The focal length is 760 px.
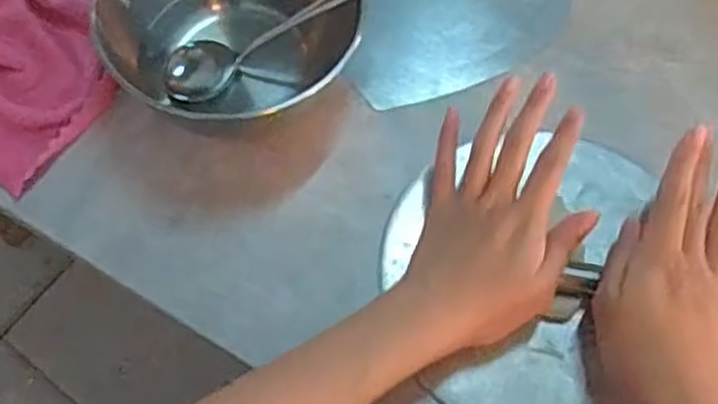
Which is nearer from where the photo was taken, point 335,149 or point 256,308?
point 256,308

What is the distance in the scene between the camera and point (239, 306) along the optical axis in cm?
44.3

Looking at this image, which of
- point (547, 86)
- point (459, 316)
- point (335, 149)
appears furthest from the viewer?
point (335, 149)

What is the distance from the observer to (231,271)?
45.2 cm

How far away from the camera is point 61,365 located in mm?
937

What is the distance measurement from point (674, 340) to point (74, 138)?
0.361 meters

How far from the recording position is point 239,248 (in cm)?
45.9

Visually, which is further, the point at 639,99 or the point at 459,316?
the point at 639,99

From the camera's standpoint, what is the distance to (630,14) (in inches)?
21.30

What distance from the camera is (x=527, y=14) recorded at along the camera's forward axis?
53.8cm

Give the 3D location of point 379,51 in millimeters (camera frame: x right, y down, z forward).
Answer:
(13, -101, 514)

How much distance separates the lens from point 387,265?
45.4 centimetres

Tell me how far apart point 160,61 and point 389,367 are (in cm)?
24.7

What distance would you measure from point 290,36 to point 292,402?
0.241m

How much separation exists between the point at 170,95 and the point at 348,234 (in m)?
0.147

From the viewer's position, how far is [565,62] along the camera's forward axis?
524 mm

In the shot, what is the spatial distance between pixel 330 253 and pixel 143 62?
172 mm

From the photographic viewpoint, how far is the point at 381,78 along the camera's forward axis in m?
0.506

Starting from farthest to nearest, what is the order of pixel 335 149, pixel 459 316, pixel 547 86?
pixel 335 149, pixel 547 86, pixel 459 316

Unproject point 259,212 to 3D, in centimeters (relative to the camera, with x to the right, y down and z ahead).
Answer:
(-6.2, 0.6, 47.0)

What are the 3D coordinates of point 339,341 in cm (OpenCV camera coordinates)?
(-1.0, 6.9, 38.3)

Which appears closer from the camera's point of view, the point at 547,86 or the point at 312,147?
the point at 547,86

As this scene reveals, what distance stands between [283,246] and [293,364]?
0.104 metres
